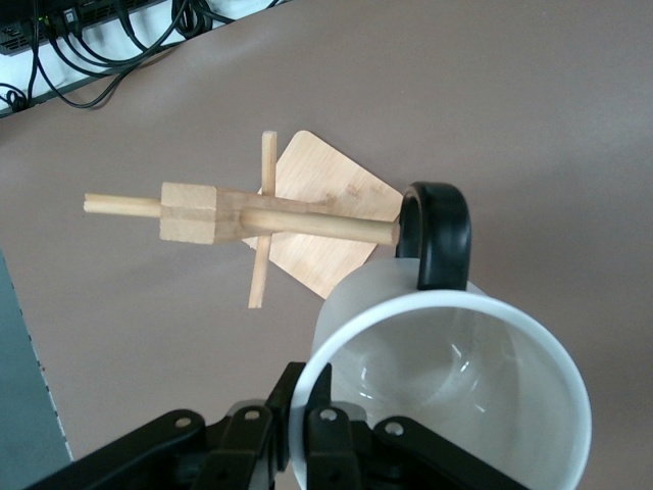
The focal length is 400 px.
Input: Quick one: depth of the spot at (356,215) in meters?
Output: ~0.484 metres
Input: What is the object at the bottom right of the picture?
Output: It is a white mug with a black handle.
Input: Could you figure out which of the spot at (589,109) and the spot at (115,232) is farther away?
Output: the spot at (115,232)
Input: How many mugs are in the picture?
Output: There is one mug.
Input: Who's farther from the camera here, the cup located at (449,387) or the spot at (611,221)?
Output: the spot at (611,221)
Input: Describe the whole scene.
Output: A black gripper at the bottom of the view is at the rim of a white mug with a black handle. Behind the mug, a wooden stand with pegs and a flat base sits on a brownish-grey surface. Black cables are bunched in the top left corner, and a grey-green area shows at the lower left.
